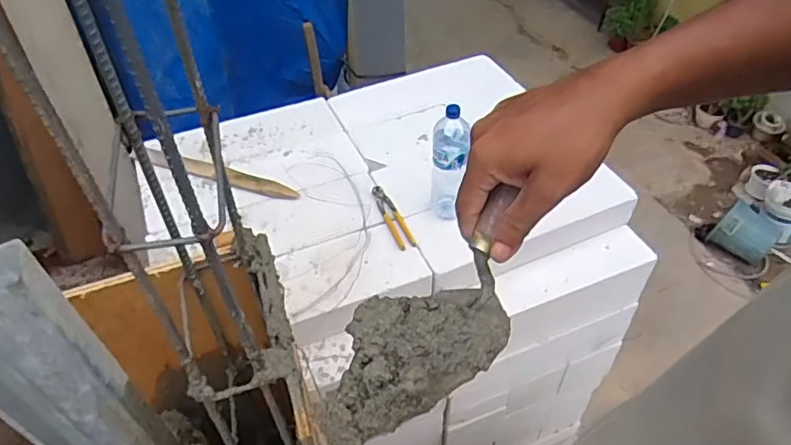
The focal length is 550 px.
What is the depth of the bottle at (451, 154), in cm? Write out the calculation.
Edge pixels: (453, 103), (445, 219)
True size across the view ≈ 27.5 cm
Apparent size = √((453 - 445)² + (219 - 103)²) = 116 px
Depth = focal length × true size / apparent size = 550 × 27.5 / 116 = 130.4 cm
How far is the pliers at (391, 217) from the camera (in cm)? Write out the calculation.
Edge pixels: (376, 185), (410, 246)
True size across the view ≈ 17.6 cm
Apparent size = √((410 - 376)² + (246 - 185)²) = 70 px
Depth = focal length × true size / apparent size = 550 × 17.6 / 70 = 138.3 cm
